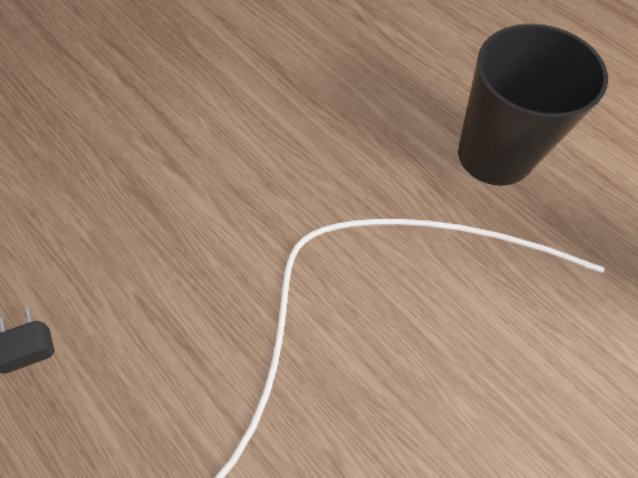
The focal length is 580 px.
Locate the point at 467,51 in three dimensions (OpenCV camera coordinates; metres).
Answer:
(0.134, -0.172, 0.557)

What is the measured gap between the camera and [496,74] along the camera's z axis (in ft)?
1.52

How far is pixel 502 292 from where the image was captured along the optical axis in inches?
17.26

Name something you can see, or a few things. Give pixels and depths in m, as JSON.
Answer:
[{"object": "cup", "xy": [531, 83], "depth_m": 0.471}, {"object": "plug", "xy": [20, 345], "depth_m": 0.370}]

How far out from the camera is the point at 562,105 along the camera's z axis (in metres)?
0.46

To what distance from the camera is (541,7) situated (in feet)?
1.94

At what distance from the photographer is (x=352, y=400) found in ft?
1.28

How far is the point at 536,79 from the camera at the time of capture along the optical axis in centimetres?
46.7

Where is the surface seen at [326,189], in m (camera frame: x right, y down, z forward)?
(0.005, -0.039, 0.473)

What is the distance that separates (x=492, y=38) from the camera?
428 millimetres

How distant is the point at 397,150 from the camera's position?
1.629ft

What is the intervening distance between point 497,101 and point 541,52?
7.8 centimetres

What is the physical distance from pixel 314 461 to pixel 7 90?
417 mm
